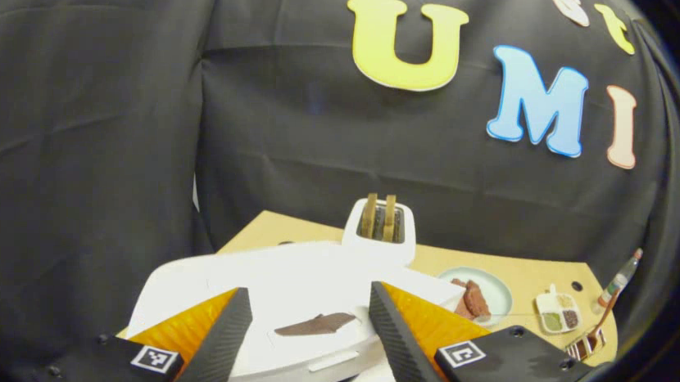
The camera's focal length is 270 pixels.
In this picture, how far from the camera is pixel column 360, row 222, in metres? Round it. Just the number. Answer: 0.53
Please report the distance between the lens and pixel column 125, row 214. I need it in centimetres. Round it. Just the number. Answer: 65
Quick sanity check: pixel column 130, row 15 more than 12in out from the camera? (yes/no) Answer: Yes.
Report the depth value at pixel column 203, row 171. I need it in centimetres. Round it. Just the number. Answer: 95
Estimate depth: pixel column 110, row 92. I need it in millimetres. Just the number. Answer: 479
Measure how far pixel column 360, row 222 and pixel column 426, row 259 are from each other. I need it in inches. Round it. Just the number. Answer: 12
